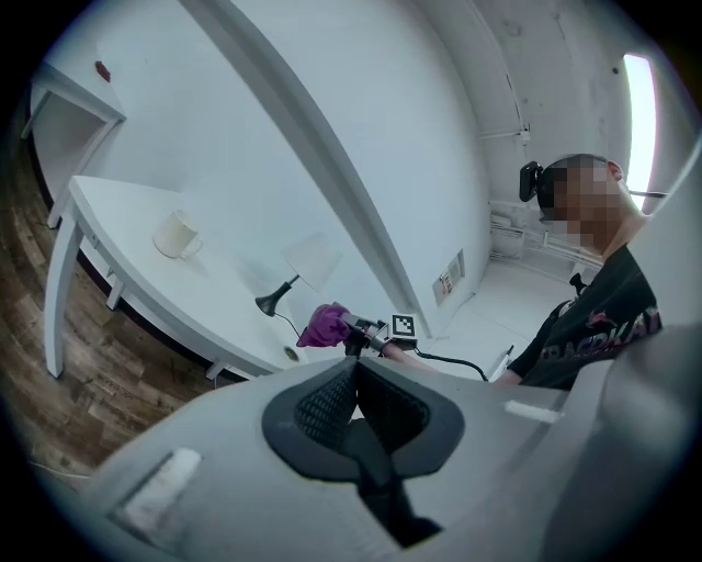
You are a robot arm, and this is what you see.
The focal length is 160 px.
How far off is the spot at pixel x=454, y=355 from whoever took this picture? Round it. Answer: That's 164 cm.
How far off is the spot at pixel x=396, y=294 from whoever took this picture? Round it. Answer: That's 140 cm.
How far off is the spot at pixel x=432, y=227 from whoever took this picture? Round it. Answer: That's 117 cm.
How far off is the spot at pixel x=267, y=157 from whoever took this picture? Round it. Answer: That's 64 cm.
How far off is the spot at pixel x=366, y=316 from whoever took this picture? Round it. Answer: That's 132 cm.
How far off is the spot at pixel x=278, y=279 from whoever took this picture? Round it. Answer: That's 87 cm.
